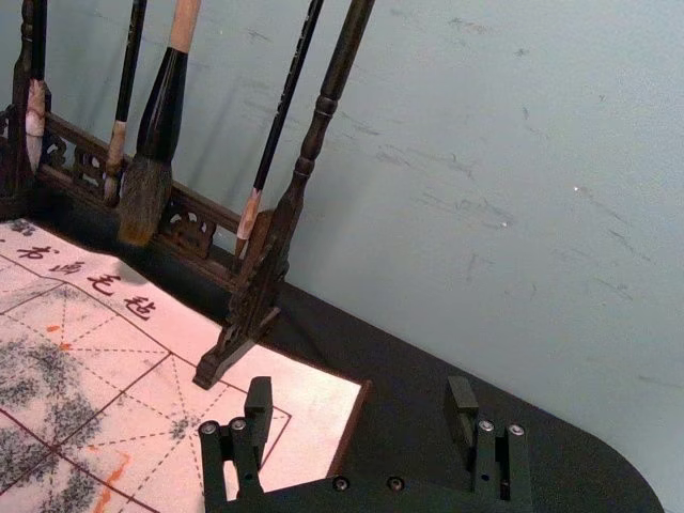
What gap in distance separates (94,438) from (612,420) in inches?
17.36

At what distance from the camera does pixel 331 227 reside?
1.375 ft

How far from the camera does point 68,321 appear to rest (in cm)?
29.1

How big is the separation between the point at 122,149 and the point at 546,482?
41.8 centimetres

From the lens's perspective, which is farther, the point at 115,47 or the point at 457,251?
the point at 115,47

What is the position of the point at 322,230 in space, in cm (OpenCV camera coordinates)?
(-1.7, -2.6, 42.3)

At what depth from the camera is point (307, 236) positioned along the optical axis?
1.407 ft

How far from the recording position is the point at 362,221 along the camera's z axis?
40.9 cm

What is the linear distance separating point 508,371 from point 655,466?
0.167 metres

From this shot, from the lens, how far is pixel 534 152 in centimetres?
34.9

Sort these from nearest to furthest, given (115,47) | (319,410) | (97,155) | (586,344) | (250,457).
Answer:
(250,457) < (319,410) < (97,155) < (586,344) < (115,47)

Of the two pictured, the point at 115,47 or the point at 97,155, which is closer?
the point at 97,155

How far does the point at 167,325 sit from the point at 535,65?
0.354 m

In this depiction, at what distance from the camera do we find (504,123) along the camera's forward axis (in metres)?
0.348

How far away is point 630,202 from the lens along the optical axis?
34.1cm

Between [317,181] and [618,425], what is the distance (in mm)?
376

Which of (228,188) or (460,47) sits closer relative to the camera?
(460,47)

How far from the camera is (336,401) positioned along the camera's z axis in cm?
31.9

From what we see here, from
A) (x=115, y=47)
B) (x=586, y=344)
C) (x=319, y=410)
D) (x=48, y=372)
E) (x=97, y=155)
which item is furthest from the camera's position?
(x=115, y=47)

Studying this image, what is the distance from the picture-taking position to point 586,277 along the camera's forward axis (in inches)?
14.54

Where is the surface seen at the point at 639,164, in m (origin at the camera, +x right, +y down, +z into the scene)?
(0.239, -0.074, 0.331)

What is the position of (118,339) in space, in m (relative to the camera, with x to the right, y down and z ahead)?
(-0.157, 0.059, 0.297)

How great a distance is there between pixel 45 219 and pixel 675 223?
55.2 centimetres
